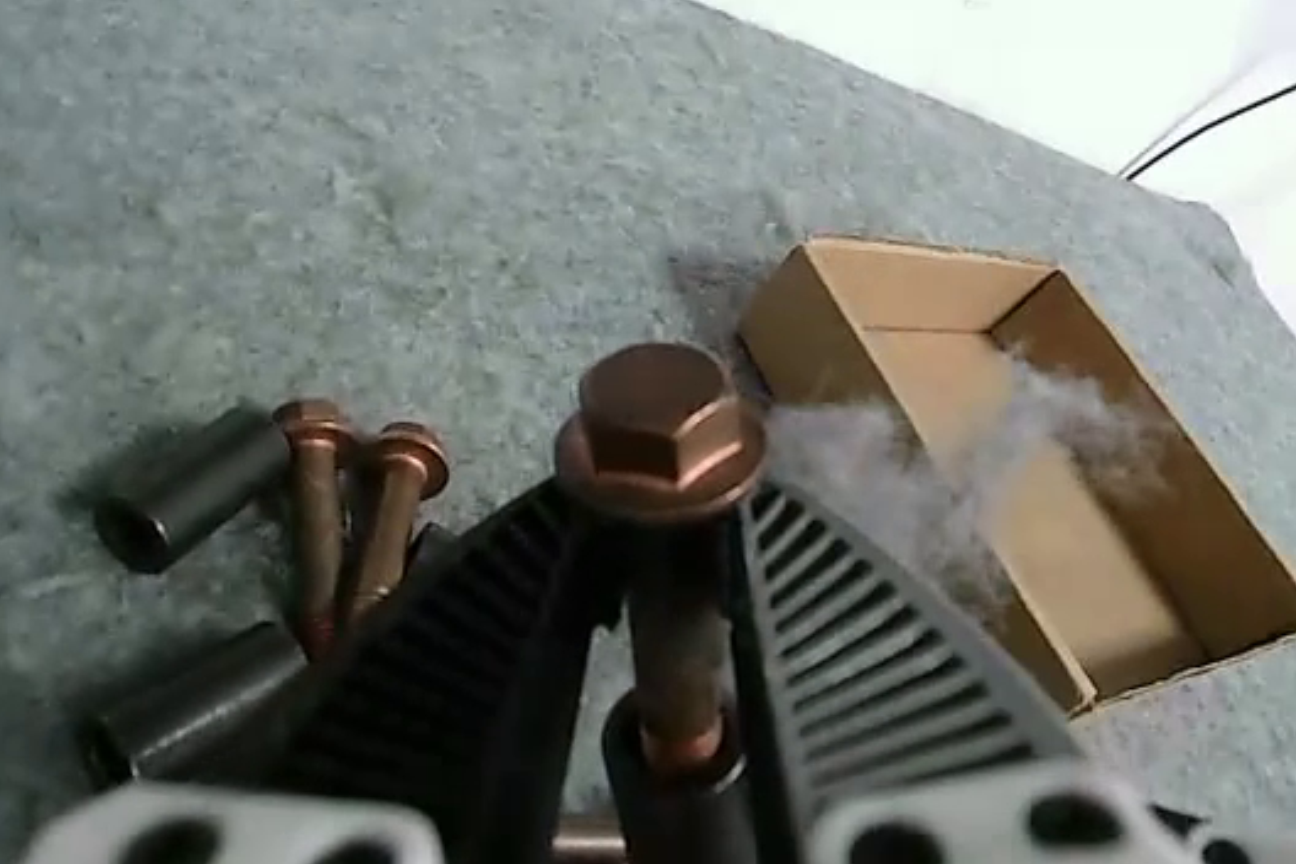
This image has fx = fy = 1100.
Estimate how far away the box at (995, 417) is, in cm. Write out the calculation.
True span ≈ 19.6 cm
Edge pixels: (831, 239), (1221, 661)
Span in pixels = sqrt((1221 - 831)^2 + (661 - 239)^2) = 575 px
Distance = focal length * true span / span in pixels = 1100 * 19.6 / 575 = 37.5 cm
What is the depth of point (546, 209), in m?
0.342
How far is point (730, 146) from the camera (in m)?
0.438
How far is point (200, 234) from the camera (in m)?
0.261
